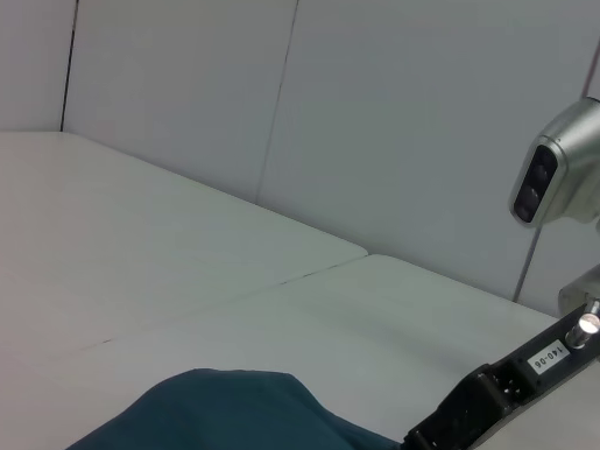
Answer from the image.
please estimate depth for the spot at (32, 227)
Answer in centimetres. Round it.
72 centimetres.
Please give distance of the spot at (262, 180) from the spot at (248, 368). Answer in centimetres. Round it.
51 centimetres.
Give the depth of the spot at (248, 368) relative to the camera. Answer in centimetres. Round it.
54 centimetres.
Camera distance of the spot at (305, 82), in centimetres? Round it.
96 centimetres.
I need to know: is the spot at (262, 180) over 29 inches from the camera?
Yes.
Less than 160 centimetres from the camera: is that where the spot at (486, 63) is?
Yes.
